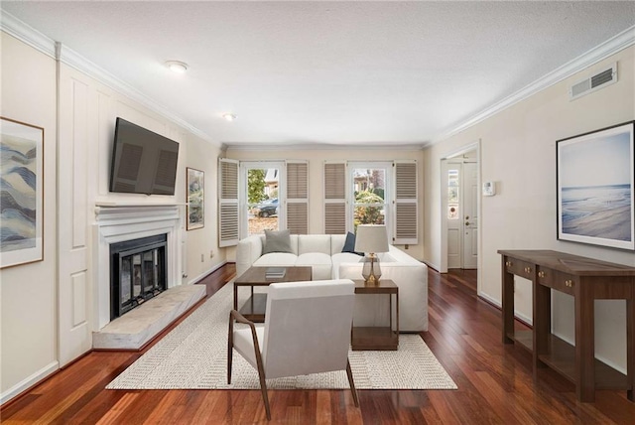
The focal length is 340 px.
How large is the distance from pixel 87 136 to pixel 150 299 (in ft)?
6.37

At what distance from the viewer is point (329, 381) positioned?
2.46 meters

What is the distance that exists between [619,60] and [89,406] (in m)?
4.38

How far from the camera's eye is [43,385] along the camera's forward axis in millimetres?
2418

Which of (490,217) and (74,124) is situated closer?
(74,124)

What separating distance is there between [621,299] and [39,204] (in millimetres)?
3989

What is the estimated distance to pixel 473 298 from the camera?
4.61 meters

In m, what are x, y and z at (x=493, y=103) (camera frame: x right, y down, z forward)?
(2.10, -1.29, 4.10)

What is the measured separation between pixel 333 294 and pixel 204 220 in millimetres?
4341

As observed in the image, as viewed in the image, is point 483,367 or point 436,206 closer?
point 483,367

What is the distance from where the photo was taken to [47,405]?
218 centimetres

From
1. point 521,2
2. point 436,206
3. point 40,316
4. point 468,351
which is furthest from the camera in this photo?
point 436,206

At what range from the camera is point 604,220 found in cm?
260

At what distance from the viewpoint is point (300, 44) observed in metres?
2.58

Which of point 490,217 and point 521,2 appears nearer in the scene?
point 521,2

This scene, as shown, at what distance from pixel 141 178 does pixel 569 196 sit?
163 inches

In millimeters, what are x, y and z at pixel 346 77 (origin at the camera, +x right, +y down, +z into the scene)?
(279, -1279, 3279)

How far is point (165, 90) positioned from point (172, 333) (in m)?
2.50

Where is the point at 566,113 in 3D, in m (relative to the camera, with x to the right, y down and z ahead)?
(2.20, -0.88, 3.06)

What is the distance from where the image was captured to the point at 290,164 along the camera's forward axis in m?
7.04

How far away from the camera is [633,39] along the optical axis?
2418 millimetres

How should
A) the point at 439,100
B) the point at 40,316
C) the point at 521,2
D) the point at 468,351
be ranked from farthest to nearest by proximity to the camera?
1. the point at 439,100
2. the point at 468,351
3. the point at 40,316
4. the point at 521,2

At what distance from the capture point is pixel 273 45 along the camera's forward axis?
2.60m
